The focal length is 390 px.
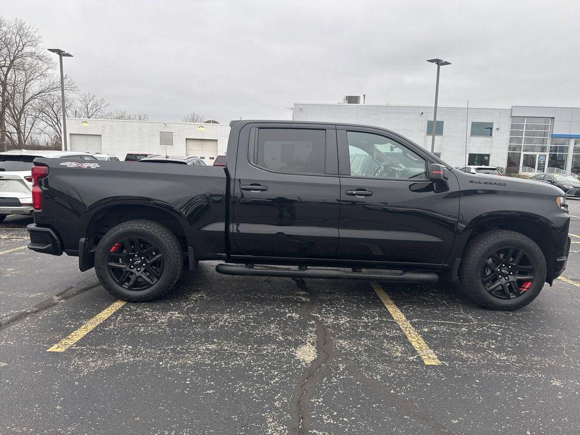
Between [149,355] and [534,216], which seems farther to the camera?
[534,216]

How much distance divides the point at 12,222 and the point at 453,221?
991cm

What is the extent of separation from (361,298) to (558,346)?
1.91m

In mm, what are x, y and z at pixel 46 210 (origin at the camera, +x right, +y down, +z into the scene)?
(-2546, -68, 4090)

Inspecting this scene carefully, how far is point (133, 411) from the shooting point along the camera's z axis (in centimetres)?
247

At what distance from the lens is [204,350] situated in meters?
3.25

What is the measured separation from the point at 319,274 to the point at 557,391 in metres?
2.14

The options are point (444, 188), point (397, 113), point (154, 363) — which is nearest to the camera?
point (154, 363)

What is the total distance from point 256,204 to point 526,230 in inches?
116

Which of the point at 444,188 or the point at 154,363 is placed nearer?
the point at 154,363

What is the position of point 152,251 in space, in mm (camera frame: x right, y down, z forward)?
(-1473, 367, 4199)

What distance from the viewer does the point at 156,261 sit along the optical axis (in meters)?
4.22

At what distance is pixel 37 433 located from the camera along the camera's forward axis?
7.39ft

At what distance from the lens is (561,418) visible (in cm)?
248

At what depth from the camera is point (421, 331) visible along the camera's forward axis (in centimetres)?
373

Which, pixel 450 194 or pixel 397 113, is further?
pixel 397 113

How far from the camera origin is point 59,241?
4.14 m

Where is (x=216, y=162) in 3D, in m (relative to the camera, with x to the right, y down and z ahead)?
(-3.02, -2.27, 16.11)

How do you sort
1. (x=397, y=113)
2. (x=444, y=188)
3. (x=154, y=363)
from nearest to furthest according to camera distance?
1. (x=154, y=363)
2. (x=444, y=188)
3. (x=397, y=113)

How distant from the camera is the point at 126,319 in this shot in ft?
12.6

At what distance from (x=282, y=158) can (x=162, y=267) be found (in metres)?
1.73

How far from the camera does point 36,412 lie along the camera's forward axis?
2.44m

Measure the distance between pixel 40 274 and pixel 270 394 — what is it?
13.6 feet
